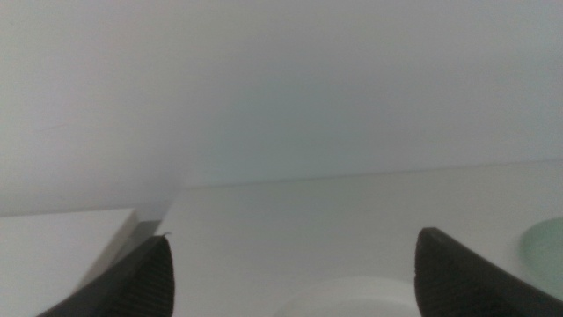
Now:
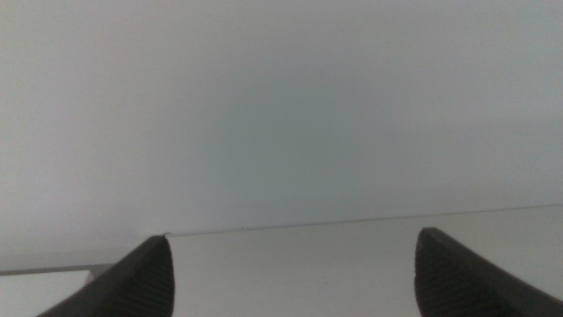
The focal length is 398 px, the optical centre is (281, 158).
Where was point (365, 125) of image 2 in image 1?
[400, 57]
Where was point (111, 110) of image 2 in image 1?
[161, 42]
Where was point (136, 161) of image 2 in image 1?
[181, 95]
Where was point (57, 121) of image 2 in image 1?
[114, 53]
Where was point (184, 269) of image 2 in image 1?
[220, 203]
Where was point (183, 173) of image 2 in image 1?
[223, 110]
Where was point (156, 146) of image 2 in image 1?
[199, 79]
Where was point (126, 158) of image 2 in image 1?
[172, 92]
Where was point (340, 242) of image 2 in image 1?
[380, 184]
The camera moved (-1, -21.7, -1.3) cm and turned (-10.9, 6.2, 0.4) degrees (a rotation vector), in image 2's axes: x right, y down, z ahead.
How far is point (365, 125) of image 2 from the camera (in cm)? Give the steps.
In image 1: (400, 57)
Lens distortion: small
Without the rotation = (400, 57) rotated by (10.9, -6.2, -0.4) degrees = (360, -26)
Shift in y = -26 - 125 = -151 px
Pixels from centre = -26 - 158 = -184 px
Depth = (focal length · move down - pixels from centre · move ahead) / shift = (398 · (-21.7) - (-184) · (-1.3)) / (-151) = (-8636.6 - 239.2) / (-151) = -8875.8 / (-151) = 58.8 cm
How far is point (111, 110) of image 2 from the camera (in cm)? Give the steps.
In image 1: (161, 42)
Lens distortion: small
Without the rotation = (161, 42) rotated by (10.9, -6.2, -0.4) degrees = (99, -52)
Shift in y = -52 - 110 = -162 px
Pixels from centre = -52 - 158 = -210 px
Depth = (focal length · move down - pixels from centre · move ahead) / shift = (398 · (-21.7) - (-210) · (-1.3)) / (-162) = (-8636.6 - 273) / (-162) = -8909.6 / (-162) = 55.0 cm
